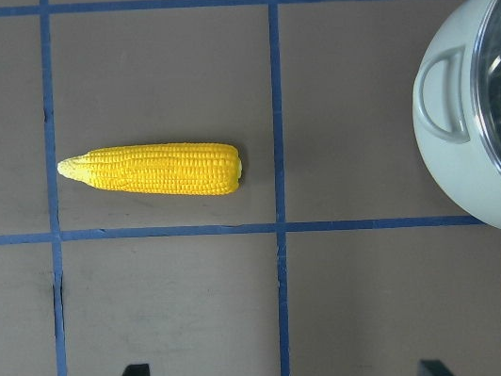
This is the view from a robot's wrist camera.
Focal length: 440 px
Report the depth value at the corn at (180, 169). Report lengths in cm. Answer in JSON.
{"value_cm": 41.7}
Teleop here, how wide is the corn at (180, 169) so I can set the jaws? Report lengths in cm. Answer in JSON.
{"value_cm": 4.7}
